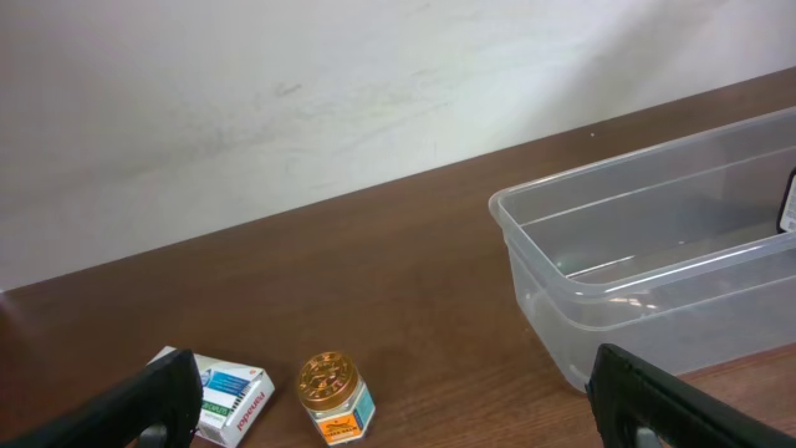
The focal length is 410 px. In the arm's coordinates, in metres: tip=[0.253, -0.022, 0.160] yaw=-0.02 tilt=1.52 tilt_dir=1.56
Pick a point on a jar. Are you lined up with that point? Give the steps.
Jar: pixel (333, 397)
Where the gripper would land, going straight down: below the picture
Offset right in the picture ~ -0.070 m
Offset up in the picture ~ 0.100 m
Picture right, in the arm's axes = (cos(yaw), sin(yaw)) = (cos(-0.02), sin(-0.02)) = (1.000, -0.020)
Picture up, in the arm's axes = (-sin(yaw), cos(yaw)) = (0.020, 1.000)
Move = offset right * picture right + offset up * picture up = -0.070 * (1.000, -0.020) + 0.100 * (0.020, 1.000) = (-0.068, 0.101) m
New position = tip + move = (0.253, -0.022) + (-0.068, 0.101) = (0.185, 0.079) m
Distance to move = sqrt((-0.068)**2 + 0.101**2) = 0.122 m
Lined up (within 0.02 m)? 0.122 >= 0.02, so no
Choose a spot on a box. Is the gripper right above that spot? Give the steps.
Box: pixel (230, 397)
Where the gripper would land, going straight down: below the picture
Offset right in the picture ~ -0.160 m
Offset up in the picture ~ 0.128 m
Picture right, in the arm's axes = (cos(yaw), sin(yaw)) = (cos(-0.02), sin(-0.02)) = (1.000, -0.020)
Picture up, in the arm's axes = (-sin(yaw), cos(yaw)) = (0.020, 1.000)
Move = offset right * picture right + offset up * picture up = -0.160 * (1.000, -0.020) + 0.128 * (0.020, 1.000) = (-0.157, 0.131) m
New position = tip + move = (0.253, -0.022) + (-0.157, 0.131) = (0.096, 0.109) m
Distance to move = sqrt((-0.157)**2 + 0.131**2) = 0.204 m
Lined up (within 0.02 m)? 0.204 >= 0.02, so no
